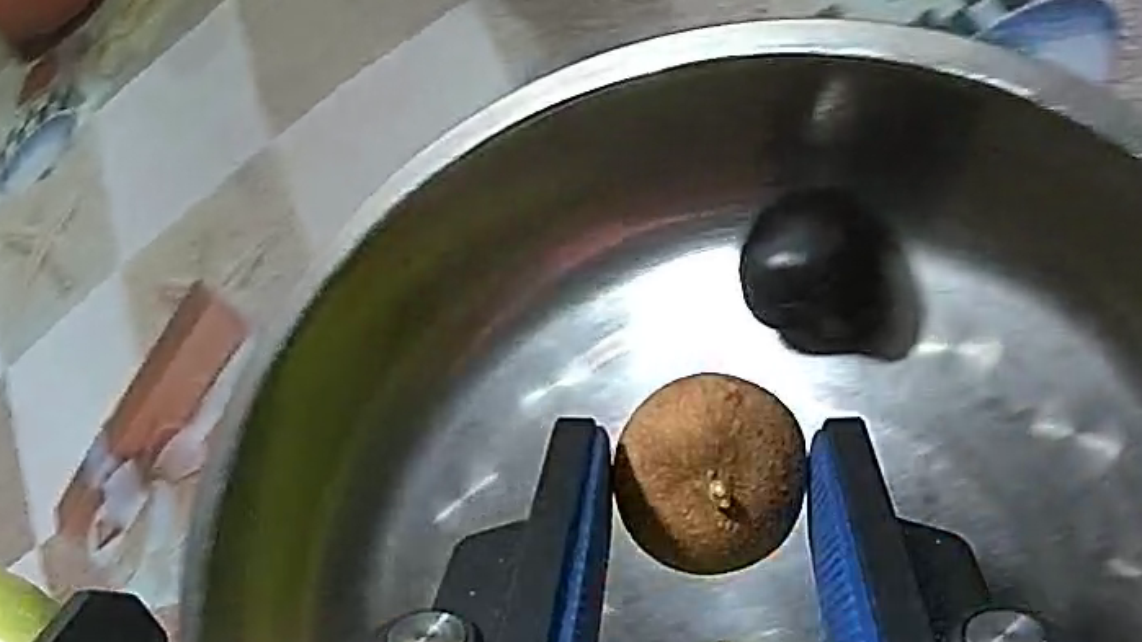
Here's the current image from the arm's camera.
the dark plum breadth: 0.03 m
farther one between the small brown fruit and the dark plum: the dark plum
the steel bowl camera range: 0.17 m
